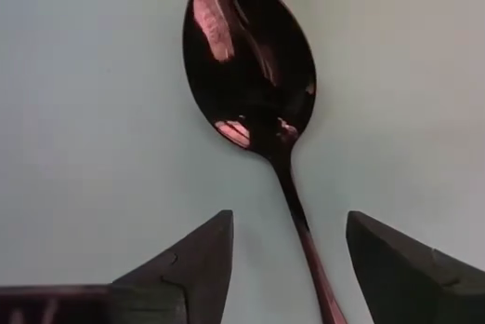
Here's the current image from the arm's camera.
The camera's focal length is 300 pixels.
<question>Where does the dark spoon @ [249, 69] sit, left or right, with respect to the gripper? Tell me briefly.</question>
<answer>The dark spoon @ [249, 69] is positioned to the gripper's left.</answer>
